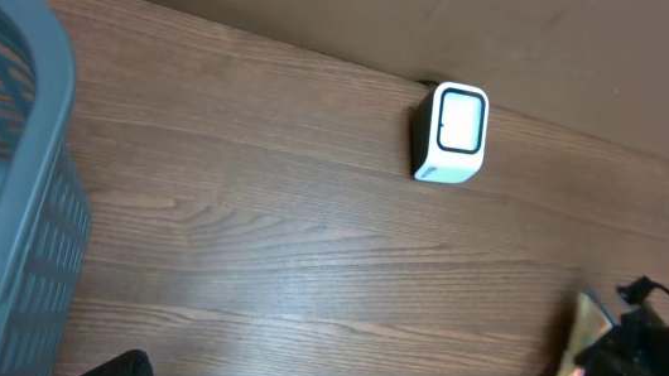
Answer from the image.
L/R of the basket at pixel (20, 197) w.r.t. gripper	Left.
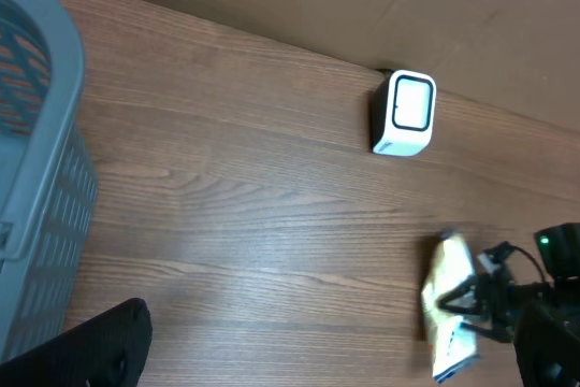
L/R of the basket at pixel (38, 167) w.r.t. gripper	Left.
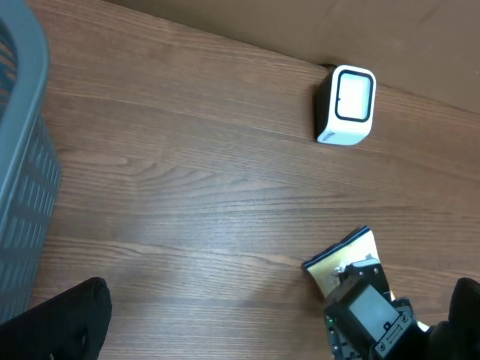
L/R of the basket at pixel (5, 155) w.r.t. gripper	Left.
